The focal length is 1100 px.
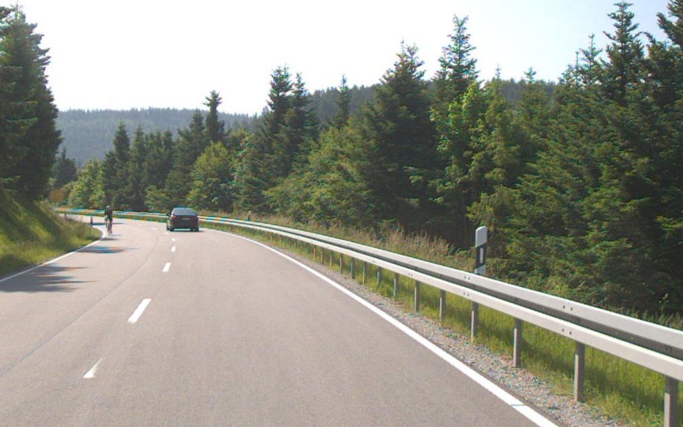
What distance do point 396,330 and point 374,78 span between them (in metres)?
39.2

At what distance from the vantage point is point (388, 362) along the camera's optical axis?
37.1 ft

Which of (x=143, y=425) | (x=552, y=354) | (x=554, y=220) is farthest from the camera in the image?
(x=554, y=220)

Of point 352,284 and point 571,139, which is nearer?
point 352,284

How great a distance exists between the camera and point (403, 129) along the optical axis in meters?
51.2

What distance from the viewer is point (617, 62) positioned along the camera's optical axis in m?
34.8

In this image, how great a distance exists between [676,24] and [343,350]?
1869 centimetres

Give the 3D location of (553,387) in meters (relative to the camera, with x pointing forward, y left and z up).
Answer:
(9.97, -1.89, -1.48)

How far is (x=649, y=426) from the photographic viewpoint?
8.05 m

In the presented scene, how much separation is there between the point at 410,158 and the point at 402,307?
34548 mm

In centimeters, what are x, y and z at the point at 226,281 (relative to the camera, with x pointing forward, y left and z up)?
(2312, 244, -136)

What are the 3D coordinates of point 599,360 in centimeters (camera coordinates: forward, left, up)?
(1002, -230, -125)

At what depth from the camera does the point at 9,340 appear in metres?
12.9

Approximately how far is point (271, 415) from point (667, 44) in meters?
21.7

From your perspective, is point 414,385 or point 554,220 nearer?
point 414,385

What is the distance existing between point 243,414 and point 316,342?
4509 millimetres

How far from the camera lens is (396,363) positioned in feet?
36.8

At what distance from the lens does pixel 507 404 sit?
28.9ft

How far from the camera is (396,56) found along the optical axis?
52.8 m

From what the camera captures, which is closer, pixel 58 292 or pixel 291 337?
pixel 291 337

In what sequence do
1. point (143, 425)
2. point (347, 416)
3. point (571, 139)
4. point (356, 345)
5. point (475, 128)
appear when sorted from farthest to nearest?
1. point (475, 128)
2. point (571, 139)
3. point (356, 345)
4. point (347, 416)
5. point (143, 425)

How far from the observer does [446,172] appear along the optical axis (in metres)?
49.9

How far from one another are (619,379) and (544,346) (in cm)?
223
